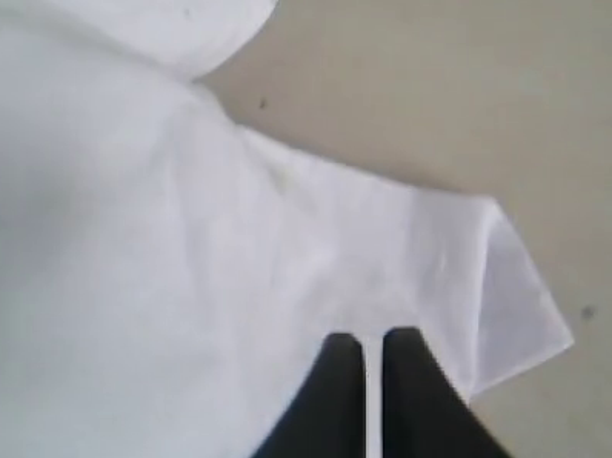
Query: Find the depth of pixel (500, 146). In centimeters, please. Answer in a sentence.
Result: The z-distance from the camera to pixel (500, 146) is 31.6 cm.
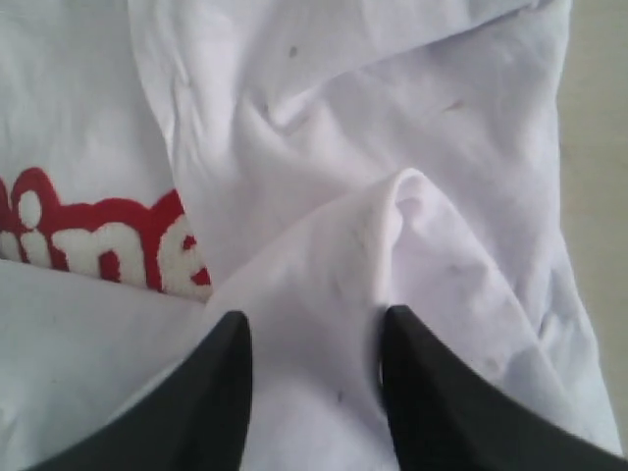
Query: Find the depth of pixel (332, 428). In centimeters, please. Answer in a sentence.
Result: The z-distance from the camera to pixel (332, 428) is 15.2 cm.
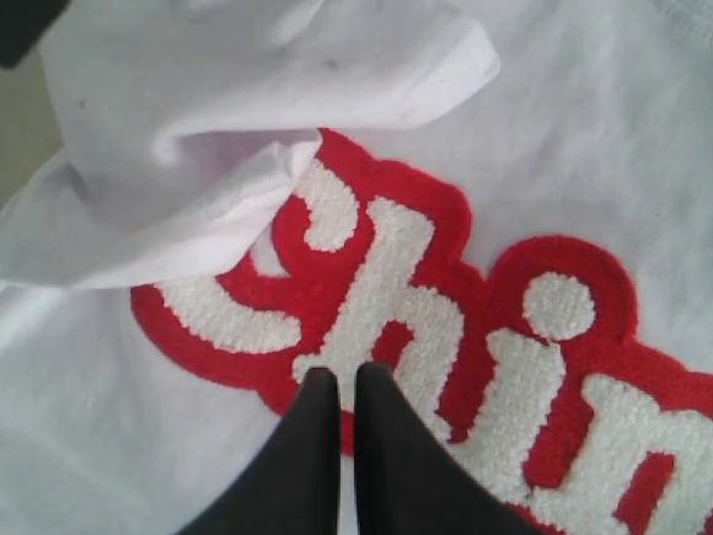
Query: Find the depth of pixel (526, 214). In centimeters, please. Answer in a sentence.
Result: The z-distance from the camera to pixel (526, 214) is 16.9 cm.
